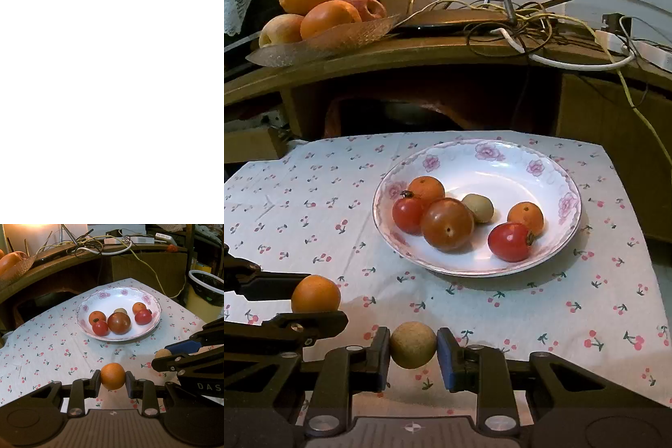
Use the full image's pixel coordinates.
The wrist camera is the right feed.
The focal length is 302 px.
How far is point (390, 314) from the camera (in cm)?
22.6
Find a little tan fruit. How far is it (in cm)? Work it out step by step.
Pixel: (413, 350)
Edge pixels: (413, 322), (413, 369)
Size in pixels = 369 - 322 = 47 px
Actual size ≈ 2.2 cm
Depth = focal length * actual size / size in pixels = 302 * 2.2 / 47 = 14.1 cm
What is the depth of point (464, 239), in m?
0.23
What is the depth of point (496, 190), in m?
0.29
